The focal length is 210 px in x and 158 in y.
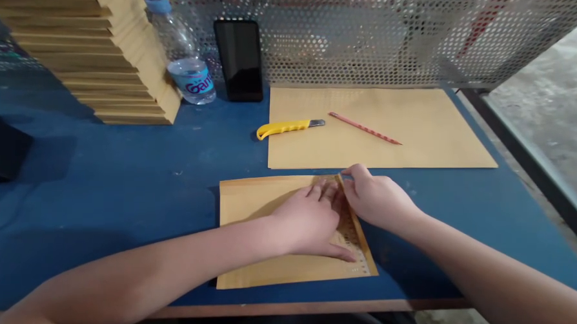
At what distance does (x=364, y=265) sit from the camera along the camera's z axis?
0.261 metres

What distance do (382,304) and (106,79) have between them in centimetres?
60.9

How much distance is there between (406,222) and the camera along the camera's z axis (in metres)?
0.234

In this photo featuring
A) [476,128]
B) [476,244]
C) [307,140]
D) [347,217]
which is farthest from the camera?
[476,128]

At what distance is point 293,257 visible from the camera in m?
0.267

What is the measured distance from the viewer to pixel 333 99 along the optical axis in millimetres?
528

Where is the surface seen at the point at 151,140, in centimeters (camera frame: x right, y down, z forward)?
(-27.3, -5.4, 42.2)

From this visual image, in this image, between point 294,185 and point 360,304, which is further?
point 294,185

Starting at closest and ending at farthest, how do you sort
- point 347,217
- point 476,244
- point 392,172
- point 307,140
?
point 476,244 < point 347,217 < point 392,172 < point 307,140

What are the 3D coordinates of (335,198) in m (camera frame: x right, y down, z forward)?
(0.075, 0.077, 0.321)

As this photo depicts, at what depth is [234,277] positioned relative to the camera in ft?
0.772

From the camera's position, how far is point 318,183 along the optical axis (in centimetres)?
34.5

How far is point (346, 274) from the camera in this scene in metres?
0.249

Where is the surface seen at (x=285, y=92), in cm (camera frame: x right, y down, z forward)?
(-0.9, -22.0, 54.7)

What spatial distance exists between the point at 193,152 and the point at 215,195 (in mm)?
133

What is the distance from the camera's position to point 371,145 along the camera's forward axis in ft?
1.384

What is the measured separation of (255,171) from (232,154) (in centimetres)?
6.8

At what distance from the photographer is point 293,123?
0.441m

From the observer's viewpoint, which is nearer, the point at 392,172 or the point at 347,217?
the point at 347,217

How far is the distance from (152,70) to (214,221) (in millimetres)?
368

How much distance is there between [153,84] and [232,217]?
13.67 inches

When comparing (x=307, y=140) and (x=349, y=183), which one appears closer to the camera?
(x=349, y=183)

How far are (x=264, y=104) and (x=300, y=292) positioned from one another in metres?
0.483
